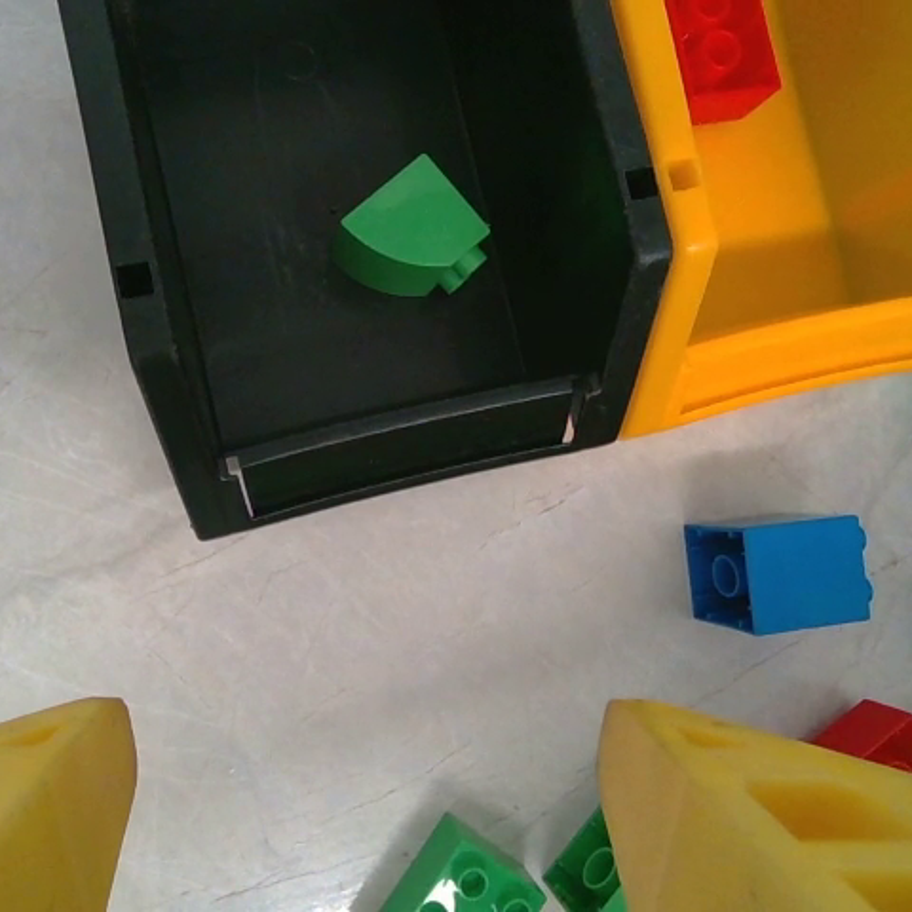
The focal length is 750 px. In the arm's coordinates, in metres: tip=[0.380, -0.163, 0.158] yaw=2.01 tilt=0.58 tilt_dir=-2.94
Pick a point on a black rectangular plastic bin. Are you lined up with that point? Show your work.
Black rectangular plastic bin: pixel (145, 284)
Going straight down, the gripper lands at: (294, 621)
Offset right in the image ≈ -0.036 m
Offset up in the image ≈ 0.076 m
Image right, in the arm's axes = (cos(yaw), sin(yaw)) = (cos(2.01), sin(2.01)) = (-0.425, 0.905)
Image up, in the arm's axes = (-sin(yaw), cos(yaw)) = (-0.905, -0.425)
Move = offset right × image right + offset up × image up = -0.036 × (-0.425, 0.905) + 0.076 × (-0.905, -0.425) = (-0.053, -0.065) m
Target = tip + move = (0.380, -0.163) + (-0.053, -0.065) = (0.327, -0.228) m
Distance to move = √((-0.053)² + (-0.065)²) = 0.084 m
Lined up (within 0.02 m)? 0.084 ≥ 0.02, so no
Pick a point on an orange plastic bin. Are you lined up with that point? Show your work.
Orange plastic bin: pixel (829, 323)
Going straight down, the gripper lands at: (294, 621)
Offset right in the image ≈ 0.144 m
Offset up in the image ≈ 0.084 m
Image right, in the arm's axes = (cos(yaw), sin(yaw)) = (cos(2.01), sin(2.01)) = (-0.425, 0.905)
Image up, in the arm's axes = (-sin(yaw), cos(yaw)) = (-0.905, -0.425)
Move = offset right × image right + offset up × image up = 0.144 × (-0.425, 0.905) + 0.084 × (-0.905, -0.425) = (-0.137, 0.095) m
Target = tip + move = (0.380, -0.163) + (-0.137, 0.095) = (0.243, -0.068) m
Distance to move = √((-0.137)² + 0.095²) = 0.167 m
Lined up (within 0.02 m)? 0.167 ≥ 0.02, so no
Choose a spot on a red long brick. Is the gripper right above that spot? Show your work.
Red long brick: pixel (722, 50)
Going straight down, the gripper lands at: (294, 621)
Offset right in the image ≈ 0.131 m
Offset up in the image ≈ 0.177 m
Image right, in the arm's axes = (cos(yaw), sin(yaw)) = (cos(2.01), sin(2.01)) = (-0.425, 0.905)
Image up, in the arm's axes = (-sin(yaw), cos(yaw)) = (-0.905, -0.425)
Move = offset right × image right + offset up × image up = 0.131 × (-0.425, 0.905) + 0.177 × (-0.905, -0.425) = (-0.216, 0.043) m
Target = tip + move = (0.380, -0.163) + (-0.216, 0.043) = (0.164, -0.120) m
Distance to move = √((-0.216)² + 0.043²) = 0.220 m
Lined up (within 0.02 m)? 0.220 ≥ 0.02, so no
